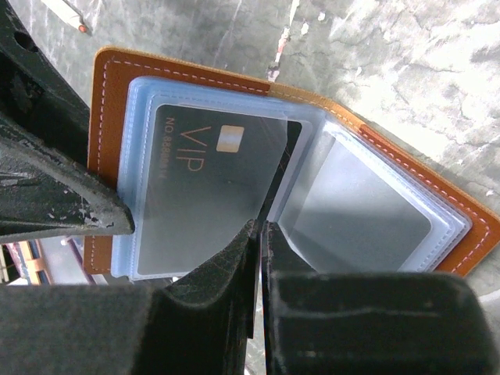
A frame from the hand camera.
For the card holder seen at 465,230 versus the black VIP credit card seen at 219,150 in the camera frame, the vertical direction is down.
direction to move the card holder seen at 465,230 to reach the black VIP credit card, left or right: left
